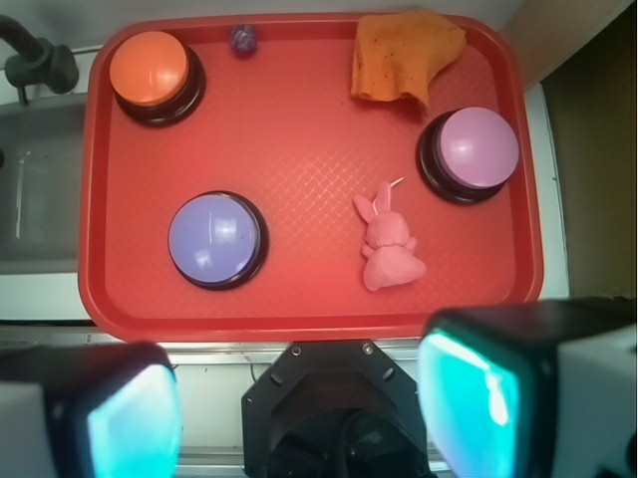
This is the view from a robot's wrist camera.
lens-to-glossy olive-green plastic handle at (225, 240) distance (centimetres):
Not in this picture.
range to the surface at (496, 269) (centimetres):
29.4
d(the surface at (94, 270), the surface at (311, 97)) (centimetres):
25.1
red tray position in the image:
(299, 320)
